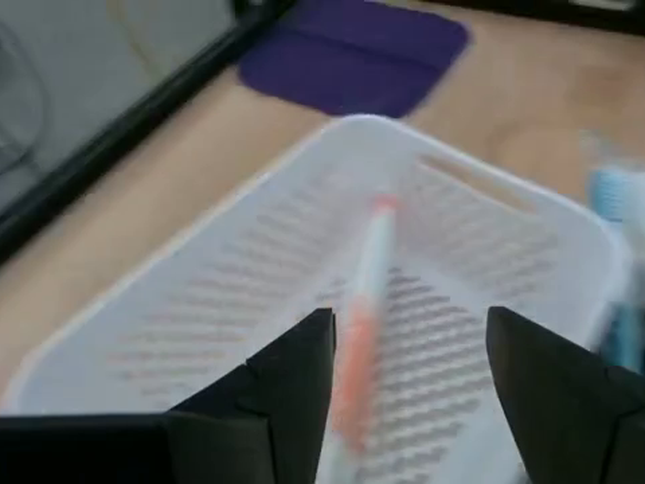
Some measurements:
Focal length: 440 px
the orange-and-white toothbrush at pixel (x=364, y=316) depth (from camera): 236 millimetres
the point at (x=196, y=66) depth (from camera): 402 millimetres
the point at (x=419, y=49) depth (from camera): 404 millimetres
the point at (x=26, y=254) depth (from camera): 305 millimetres
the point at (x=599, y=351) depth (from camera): 171 millimetres
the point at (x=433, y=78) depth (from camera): 375 millimetres
